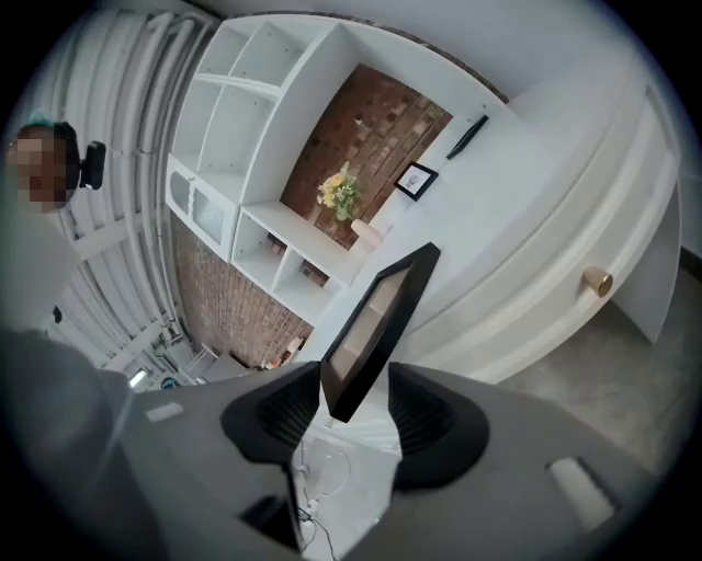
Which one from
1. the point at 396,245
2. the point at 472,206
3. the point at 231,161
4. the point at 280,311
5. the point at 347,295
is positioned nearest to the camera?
the point at 472,206

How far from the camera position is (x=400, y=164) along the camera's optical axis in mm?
569

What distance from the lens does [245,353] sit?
70.53 inches

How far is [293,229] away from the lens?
590mm

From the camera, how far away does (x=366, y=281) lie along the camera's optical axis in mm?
352

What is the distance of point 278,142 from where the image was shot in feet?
1.417

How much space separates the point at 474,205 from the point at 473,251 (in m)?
0.073

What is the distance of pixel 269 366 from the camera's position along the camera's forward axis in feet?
5.199

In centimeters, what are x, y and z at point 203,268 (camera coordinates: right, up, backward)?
(-136.1, 11.9, -122.3)

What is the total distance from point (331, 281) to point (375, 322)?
2.317 feet

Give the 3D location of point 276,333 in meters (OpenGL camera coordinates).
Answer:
(-0.653, -0.452, -1.341)

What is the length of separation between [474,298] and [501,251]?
0.113 feet

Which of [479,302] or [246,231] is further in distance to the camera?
[246,231]

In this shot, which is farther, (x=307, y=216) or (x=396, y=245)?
(x=307, y=216)

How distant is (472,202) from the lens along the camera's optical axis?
14.2 cm

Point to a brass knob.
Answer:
(598, 282)

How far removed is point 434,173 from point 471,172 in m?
0.272

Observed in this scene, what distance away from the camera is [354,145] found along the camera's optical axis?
56.9cm
